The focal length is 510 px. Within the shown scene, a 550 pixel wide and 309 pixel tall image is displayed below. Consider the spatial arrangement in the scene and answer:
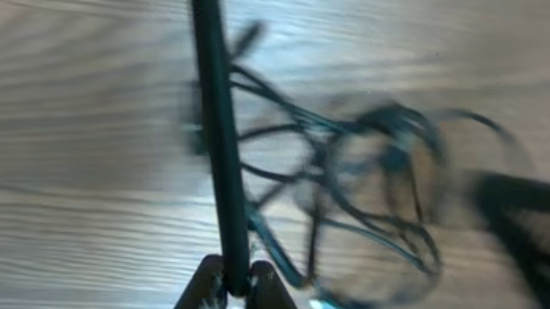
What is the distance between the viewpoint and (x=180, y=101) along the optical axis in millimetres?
358

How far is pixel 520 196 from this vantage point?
0.255 m

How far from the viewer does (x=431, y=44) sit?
0.389 metres

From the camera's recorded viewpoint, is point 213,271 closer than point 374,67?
Yes

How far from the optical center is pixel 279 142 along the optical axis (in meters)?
0.378

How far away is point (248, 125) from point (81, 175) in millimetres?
122

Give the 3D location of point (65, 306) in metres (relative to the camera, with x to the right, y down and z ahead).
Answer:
(-0.150, 0.108, 0.368)

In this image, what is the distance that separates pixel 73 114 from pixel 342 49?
0.197 m

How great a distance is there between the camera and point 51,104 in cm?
34.0

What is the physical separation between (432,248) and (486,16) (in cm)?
18.6

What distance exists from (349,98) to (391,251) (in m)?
0.125

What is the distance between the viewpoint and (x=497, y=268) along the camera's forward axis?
0.436 metres

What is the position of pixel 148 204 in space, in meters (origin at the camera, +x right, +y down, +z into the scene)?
(-0.090, 0.035, 0.366)

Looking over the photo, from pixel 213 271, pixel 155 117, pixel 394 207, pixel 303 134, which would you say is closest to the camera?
pixel 213 271

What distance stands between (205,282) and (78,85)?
295 mm

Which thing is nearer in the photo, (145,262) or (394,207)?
(145,262)

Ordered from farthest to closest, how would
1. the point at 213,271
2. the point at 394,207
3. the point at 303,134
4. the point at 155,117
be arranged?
the point at 394,207 → the point at 303,134 → the point at 155,117 → the point at 213,271

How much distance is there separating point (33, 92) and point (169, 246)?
14.4 centimetres

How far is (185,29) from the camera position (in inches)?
13.74

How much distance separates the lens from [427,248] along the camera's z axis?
419mm

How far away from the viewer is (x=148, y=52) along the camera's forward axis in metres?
0.347

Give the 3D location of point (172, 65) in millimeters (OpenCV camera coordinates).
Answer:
(-72, -63, 352)

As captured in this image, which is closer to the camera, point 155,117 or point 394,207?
point 155,117
